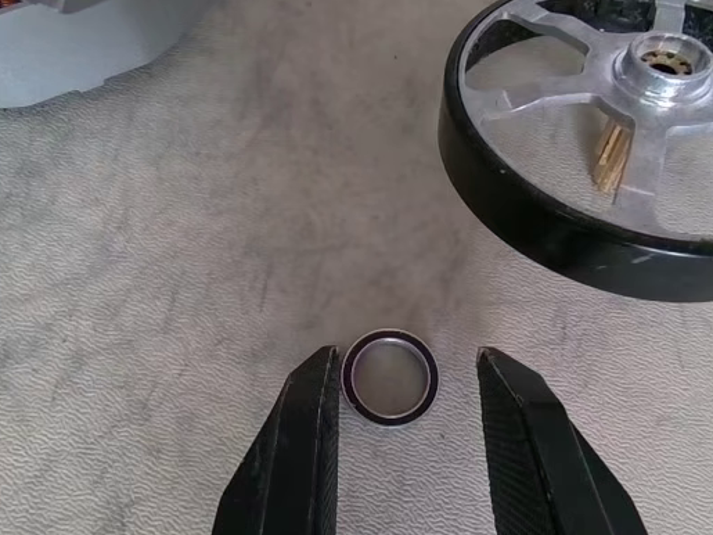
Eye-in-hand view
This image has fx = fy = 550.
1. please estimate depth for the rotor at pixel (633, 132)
10.4 cm.
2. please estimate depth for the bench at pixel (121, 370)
11.7 cm.
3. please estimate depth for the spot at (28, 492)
10.4 cm.
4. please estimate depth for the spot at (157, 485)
10.7 cm.
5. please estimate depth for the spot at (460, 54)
11.8 cm.
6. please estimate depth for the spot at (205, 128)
15.5 cm.
